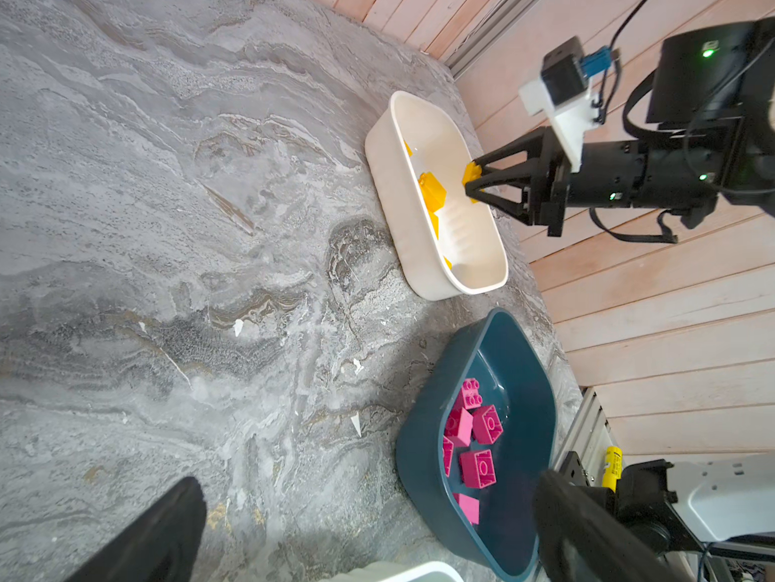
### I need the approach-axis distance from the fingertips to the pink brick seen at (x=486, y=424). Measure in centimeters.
Close to 22.1 cm.

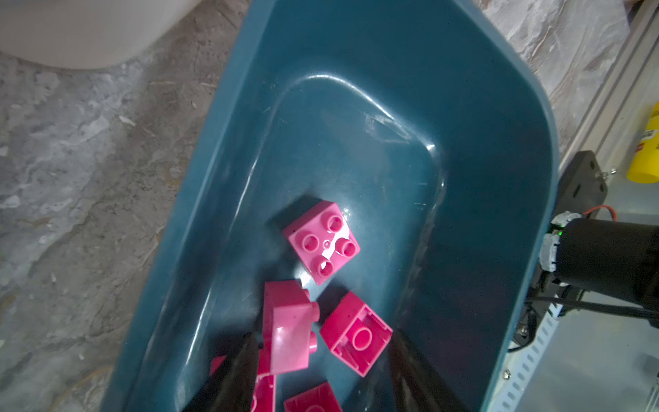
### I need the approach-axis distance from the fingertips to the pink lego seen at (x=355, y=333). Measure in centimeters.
Close to 3.0 cm.

